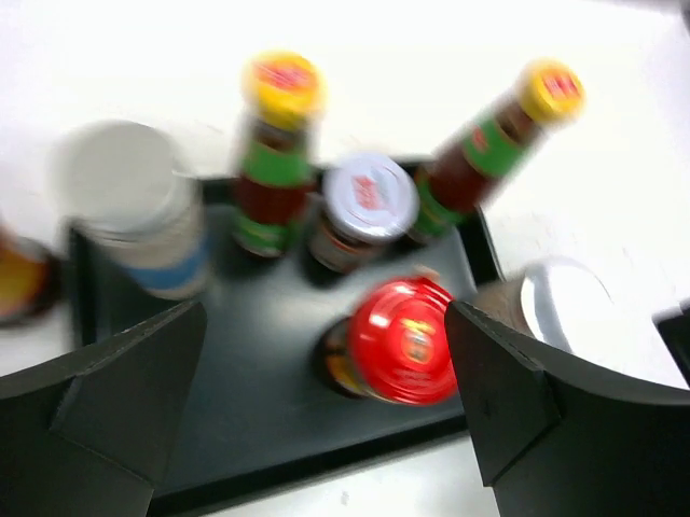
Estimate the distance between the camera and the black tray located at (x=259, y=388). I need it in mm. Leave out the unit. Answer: 321
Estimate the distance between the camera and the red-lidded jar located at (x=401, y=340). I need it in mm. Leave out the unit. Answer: 214
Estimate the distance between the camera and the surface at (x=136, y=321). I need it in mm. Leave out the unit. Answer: 316
